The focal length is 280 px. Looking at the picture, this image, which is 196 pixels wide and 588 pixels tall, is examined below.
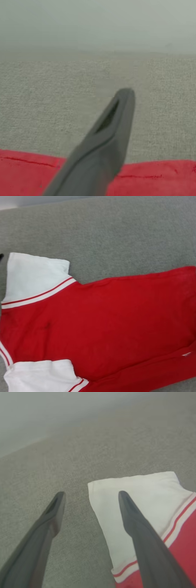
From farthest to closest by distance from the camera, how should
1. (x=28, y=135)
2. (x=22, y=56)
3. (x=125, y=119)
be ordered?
1. (x=22, y=56)
2. (x=28, y=135)
3. (x=125, y=119)

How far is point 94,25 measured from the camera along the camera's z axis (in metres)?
0.62

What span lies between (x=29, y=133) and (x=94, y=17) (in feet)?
1.23

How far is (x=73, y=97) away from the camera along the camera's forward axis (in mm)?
338

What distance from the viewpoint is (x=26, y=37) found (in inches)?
26.93

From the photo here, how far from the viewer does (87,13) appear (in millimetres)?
606

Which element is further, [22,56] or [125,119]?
[22,56]

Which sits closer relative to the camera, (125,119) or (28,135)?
(125,119)

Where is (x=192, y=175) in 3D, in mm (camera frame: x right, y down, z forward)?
(77, 66, 224)

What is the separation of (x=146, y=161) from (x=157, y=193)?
0.117ft

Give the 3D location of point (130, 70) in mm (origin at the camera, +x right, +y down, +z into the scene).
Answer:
(42, -37, 375)

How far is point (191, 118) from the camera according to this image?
0.929 feet

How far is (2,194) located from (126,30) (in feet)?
1.45

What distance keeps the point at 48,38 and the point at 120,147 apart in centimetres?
61.2

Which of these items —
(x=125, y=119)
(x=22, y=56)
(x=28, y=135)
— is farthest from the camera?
(x=22, y=56)

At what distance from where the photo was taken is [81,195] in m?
0.07

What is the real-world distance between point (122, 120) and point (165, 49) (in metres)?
0.55

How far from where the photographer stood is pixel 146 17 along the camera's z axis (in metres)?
0.57

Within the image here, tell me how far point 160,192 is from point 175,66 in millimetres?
204

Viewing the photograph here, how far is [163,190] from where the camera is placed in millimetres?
222

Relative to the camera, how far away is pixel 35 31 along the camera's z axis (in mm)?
668

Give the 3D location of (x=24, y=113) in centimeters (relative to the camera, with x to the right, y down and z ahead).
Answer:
(-7.3, 1.5, 32.8)
